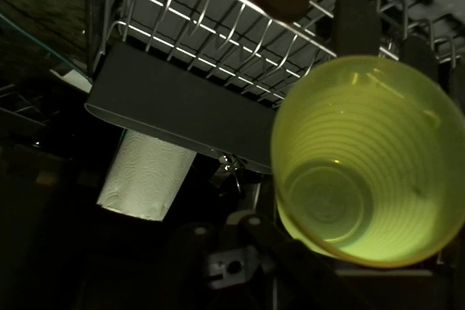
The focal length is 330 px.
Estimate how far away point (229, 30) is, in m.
0.399
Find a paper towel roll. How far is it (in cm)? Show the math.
Location: (149, 168)
Endpoints: (112, 164), (177, 191)
Size in pixels = √((177 - 112)² + (191 - 164)²) = 70 px
Physical size ≈ 12.9 cm
Depth = focal length × physical size / size in pixels = 330 × 12.9 / 70 = 60.8 cm
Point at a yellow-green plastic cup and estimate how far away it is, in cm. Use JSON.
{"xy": [375, 164], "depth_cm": 18.8}
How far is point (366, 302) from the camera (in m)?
0.075
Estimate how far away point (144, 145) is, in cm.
61.6
